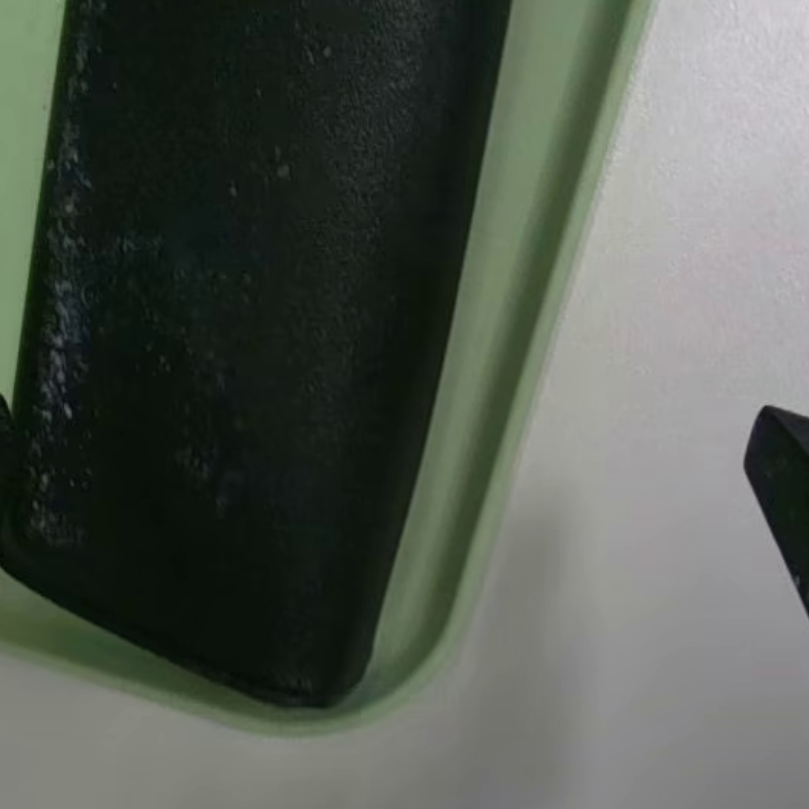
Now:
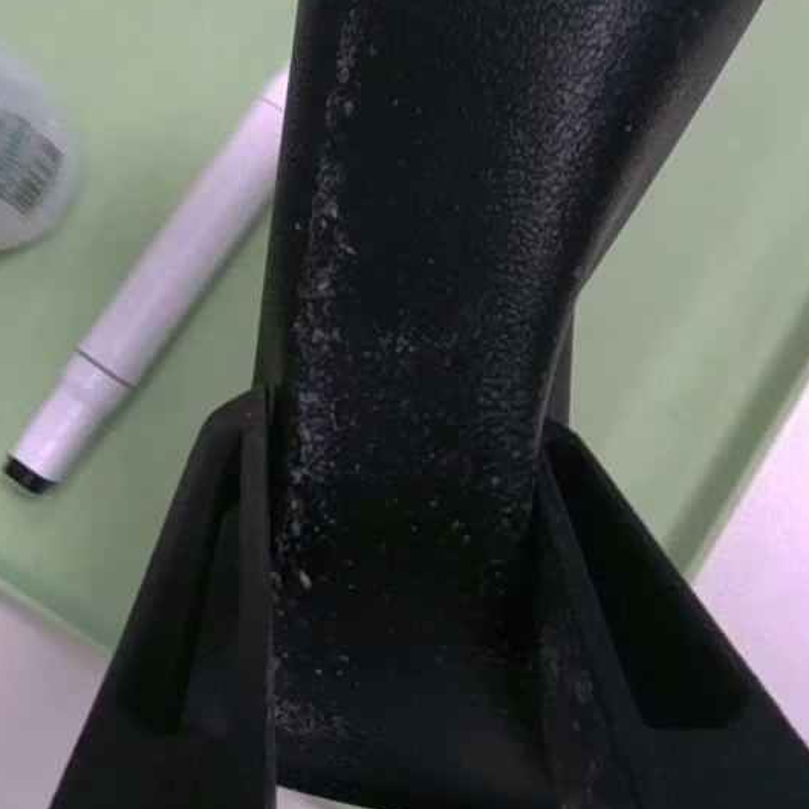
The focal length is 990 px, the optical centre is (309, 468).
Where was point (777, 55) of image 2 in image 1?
out of view
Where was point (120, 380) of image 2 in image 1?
out of view
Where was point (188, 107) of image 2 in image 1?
out of view
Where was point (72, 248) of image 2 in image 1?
out of view
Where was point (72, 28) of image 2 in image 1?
out of view
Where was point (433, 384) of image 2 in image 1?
moved
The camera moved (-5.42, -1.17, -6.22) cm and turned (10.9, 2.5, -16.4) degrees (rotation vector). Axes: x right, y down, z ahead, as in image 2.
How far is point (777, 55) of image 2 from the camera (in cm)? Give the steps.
In image 1: out of view, so can't triangulate
Estimated depth ≈ 25.2 cm
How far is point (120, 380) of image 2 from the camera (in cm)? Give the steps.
In image 1: out of view, so can't triangulate
Estimated depth ≈ 25.0 cm
